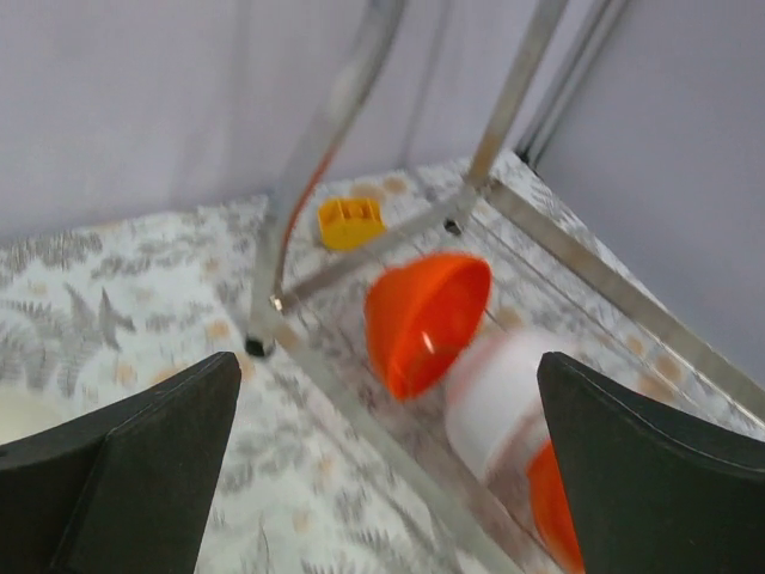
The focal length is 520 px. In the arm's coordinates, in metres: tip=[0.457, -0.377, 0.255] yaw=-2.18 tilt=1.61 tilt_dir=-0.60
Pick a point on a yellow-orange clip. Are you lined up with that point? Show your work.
Yellow-orange clip: pixel (353, 226)
Spot straight below the gripper: (290, 569)
Offset right in the picture ≈ 0.013 m
Offset up in the picture ≈ 0.282 m
Picture right, in the arm's axes = (cos(yaw), sin(yaw)) = (cos(-2.18), sin(-2.18)) = (-0.572, -0.820)
Picture up, in the arm's axes = (-sin(yaw), cos(yaw)) = (0.820, -0.572)
Move = offset right × picture right + offset up × picture up = 0.013 × (-0.572, -0.820) + 0.282 × (0.820, -0.572) = (0.224, -0.172) m
New position = tip + move = (0.457, -0.377) + (0.224, -0.172) = (0.681, -0.549) m
Length of the move = √(0.224² + (-0.172)²) = 0.282 m
Lined up (within 0.02 m)? 0.282 ≥ 0.02, so no
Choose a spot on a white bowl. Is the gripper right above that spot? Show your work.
White bowl: pixel (496, 425)
Spot straight below the gripper: (290, 569)
Offset right in the picture ≈ 0.096 m
Offset up in the picture ≈ 0.056 m
Picture right, in the arm's axes = (cos(yaw), sin(yaw)) = (cos(-2.18), sin(-2.18)) = (-0.572, -0.820)
Picture up, in the arm's axes = (-sin(yaw), cos(yaw)) = (0.820, -0.572)
Move = offset right × picture right + offset up × picture up = 0.096 × (-0.572, -0.820) + 0.056 × (0.820, -0.572) = (-0.009, -0.111) m
New position = tip + move = (0.457, -0.377) + (-0.009, -0.111) = (0.448, -0.488) m
Length of the move = √((-0.009)² + (-0.111)²) = 0.111 m
Lined up (within 0.02 m)? 0.111 ≥ 0.02, so no
